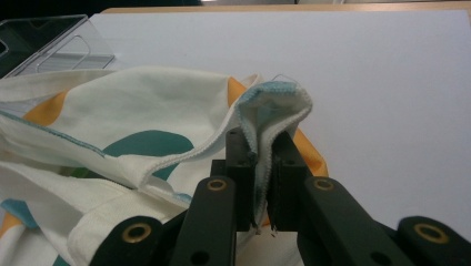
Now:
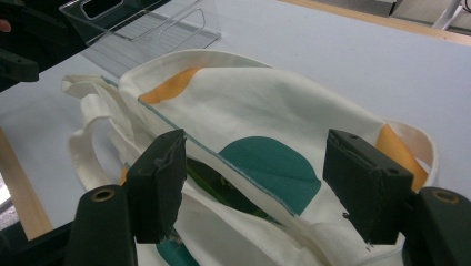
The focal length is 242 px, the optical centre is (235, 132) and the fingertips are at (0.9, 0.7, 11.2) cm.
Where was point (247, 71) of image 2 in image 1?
[112, 76]
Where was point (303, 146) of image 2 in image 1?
[182, 127]
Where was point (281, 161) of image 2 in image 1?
[160, 146]
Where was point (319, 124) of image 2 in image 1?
[187, 101]
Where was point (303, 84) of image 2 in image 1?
[161, 71]
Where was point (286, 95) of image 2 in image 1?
[151, 85]
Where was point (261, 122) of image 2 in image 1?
[140, 118]
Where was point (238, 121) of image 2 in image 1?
[118, 125]
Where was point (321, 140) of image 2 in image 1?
[195, 116]
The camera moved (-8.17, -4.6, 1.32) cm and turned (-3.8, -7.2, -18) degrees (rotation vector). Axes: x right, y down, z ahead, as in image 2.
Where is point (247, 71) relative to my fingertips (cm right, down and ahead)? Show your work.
In image 1: (112, 76)
Lens distortion: small
Corrected for the turn = (112, 76) rotated by (3.8, 7.2, 18) degrees = (170, 32)
Shift in x = 170 - 247 = -77 px
Pixels from centre = 170 - 235 = -65 px
Depth = (focal length * move right - pixels from centre * move ahead) / shift = (242 * (-8.17) - (-65) * 1.32) / (-77) = (-1977.14 - (-85.8)) / (-77) = -1891.34 / (-77) = 24.6 cm
Right of the camera = (x - centre x) * depth / focal length = (247 - 235) * 24.6 / 242 = 1.2 cm
Down from the camera = (y - centre y) * depth / focal length = (71 - 132) * 24.6 / 242 = -6.2 cm
Offset = (right, down, depth) - fingertips = (1.2, -6.2, 24.6) - (0.9, 0.7, 11.2) = (0.3, -6.9, 13.4) cm
Is that point where the fingertips would close? no
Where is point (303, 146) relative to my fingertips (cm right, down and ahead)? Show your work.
In image 1: (182, 127)
Lens distortion: small
Corrected for the turn = (182, 127) rotated by (3.8, 7.2, 18) degrees = (219, 100)
Shift in x = 219 - 303 = -84 px
Pixels from centre = 219 - 235 = -16 px
Depth = (focal length * move right - pixels from centre * move ahead) / shift = (242 * (-8.17) - (-16) * 1.32) / (-84) = (-1977.14 - (-21.12)) / (-84) = -1956.02 / (-84) = 23.3 cm
Right of the camera = (x - centre x) * depth / focal length = (303 - 235) * 23.3 / 242 = 6.5 cm
Down from the camera = (y - centre y) * depth / focal length = (146 - 132) * 23.3 / 242 = 1.3 cm
Offset = (right, down, depth) - fingertips = (6.5, 1.3, 23.3) - (0.9, 0.7, 11.2) = (5.6, 0.6, 12.1) cm
Is that point where the fingertips would close? no
